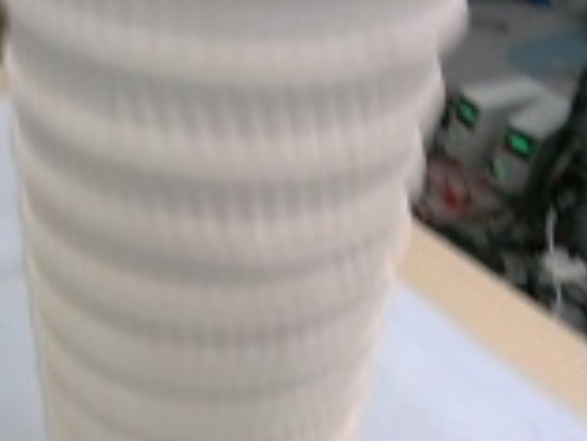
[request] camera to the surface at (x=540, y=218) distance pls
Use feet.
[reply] The estimated depth of the surface at (x=540, y=218) from the camera is 5.6 feet.
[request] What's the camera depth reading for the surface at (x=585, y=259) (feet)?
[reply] The camera is separated from the surface at (x=585, y=259) by 5.4 feet.
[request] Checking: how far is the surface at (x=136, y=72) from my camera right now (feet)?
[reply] The range from the camera to the surface at (x=136, y=72) is 0.4 feet.
